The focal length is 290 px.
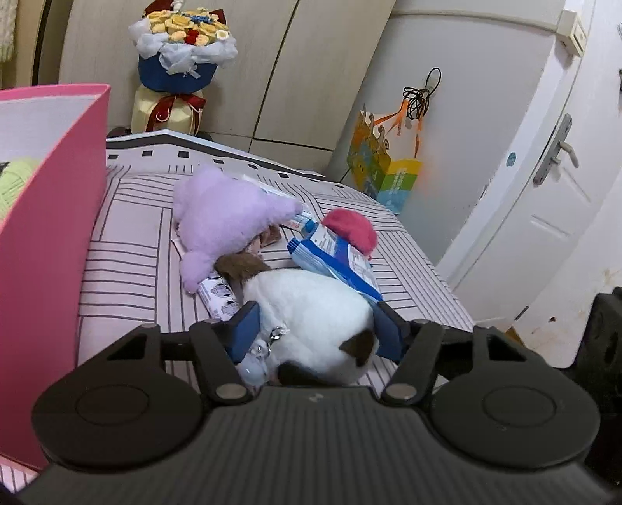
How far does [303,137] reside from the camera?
3.417ft

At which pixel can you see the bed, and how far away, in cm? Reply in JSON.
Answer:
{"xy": [128, 248], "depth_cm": 21.0}

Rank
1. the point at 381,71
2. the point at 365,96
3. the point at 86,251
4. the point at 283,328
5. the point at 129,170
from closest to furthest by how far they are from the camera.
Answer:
the point at 283,328, the point at 86,251, the point at 129,170, the point at 381,71, the point at 365,96

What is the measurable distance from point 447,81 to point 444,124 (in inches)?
5.25

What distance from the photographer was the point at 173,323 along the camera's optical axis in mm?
180

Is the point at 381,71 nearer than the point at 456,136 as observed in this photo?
No

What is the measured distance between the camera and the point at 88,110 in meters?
0.141

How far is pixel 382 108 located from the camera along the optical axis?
3.012ft

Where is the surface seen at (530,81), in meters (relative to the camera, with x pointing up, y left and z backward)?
(0.353, -0.482, -0.436)

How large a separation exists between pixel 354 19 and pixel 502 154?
2.253ft

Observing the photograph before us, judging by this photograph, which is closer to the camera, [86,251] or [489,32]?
[86,251]

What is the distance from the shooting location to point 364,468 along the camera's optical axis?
0.128ft

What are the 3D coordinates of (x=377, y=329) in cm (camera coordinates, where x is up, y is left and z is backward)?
(-4.6, -3.2, -14.1)

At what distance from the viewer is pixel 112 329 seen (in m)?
0.153

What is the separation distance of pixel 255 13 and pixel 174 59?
39.1 centimetres

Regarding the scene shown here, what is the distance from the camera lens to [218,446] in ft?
0.142

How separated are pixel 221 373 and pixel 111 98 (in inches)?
37.23

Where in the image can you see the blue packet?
(334, 260)

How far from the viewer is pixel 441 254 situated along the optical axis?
0.683m
